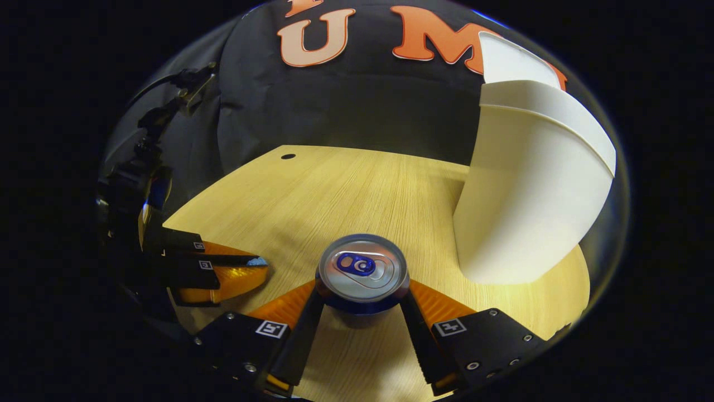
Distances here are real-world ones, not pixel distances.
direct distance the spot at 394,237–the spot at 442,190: 22.6 centimetres
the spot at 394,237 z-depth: 29.5 centimetres
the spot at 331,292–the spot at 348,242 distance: 4.1 centimetres
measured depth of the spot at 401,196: 40.0 centimetres
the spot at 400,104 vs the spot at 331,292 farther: the spot at 400,104
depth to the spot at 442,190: 42.0 centimetres
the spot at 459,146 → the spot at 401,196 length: 33.9 centimetres
